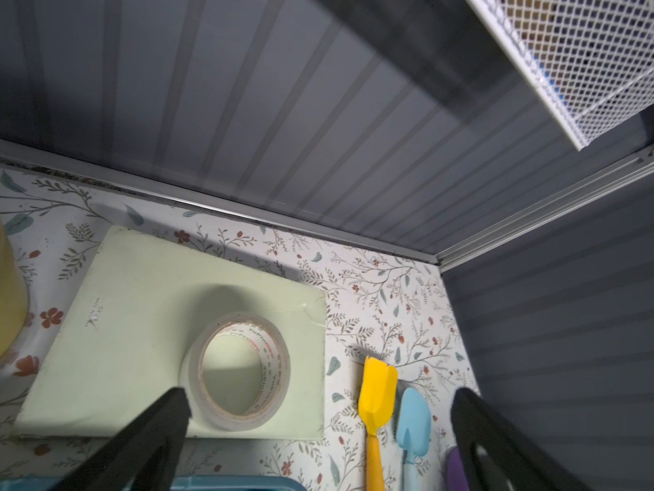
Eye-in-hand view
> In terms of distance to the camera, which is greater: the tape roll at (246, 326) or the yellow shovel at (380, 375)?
That's the yellow shovel.
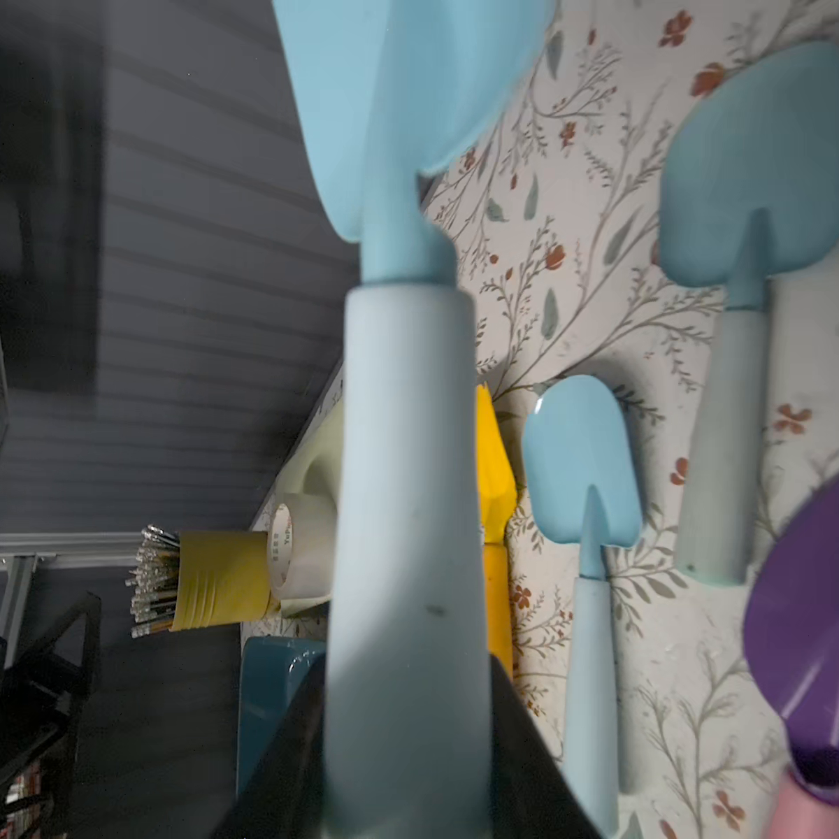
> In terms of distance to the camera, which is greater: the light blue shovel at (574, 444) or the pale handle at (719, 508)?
That's the light blue shovel.
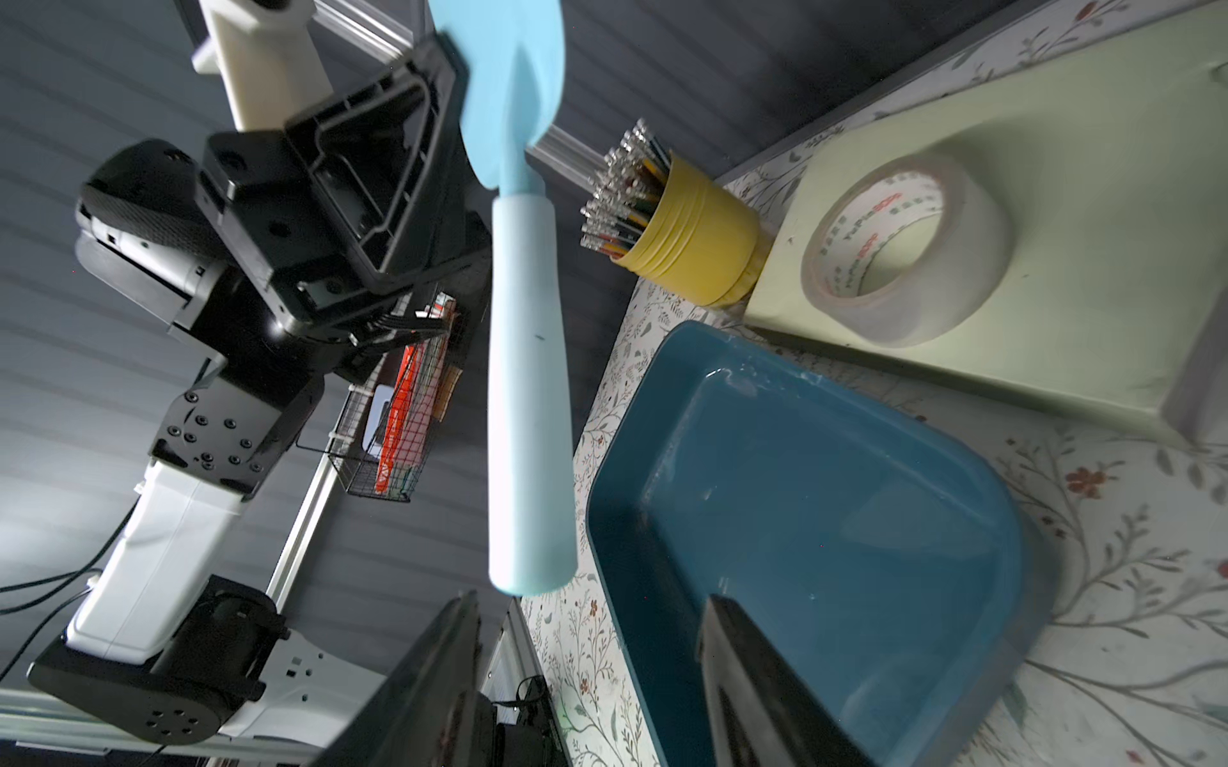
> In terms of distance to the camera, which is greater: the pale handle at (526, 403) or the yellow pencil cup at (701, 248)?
That's the yellow pencil cup.
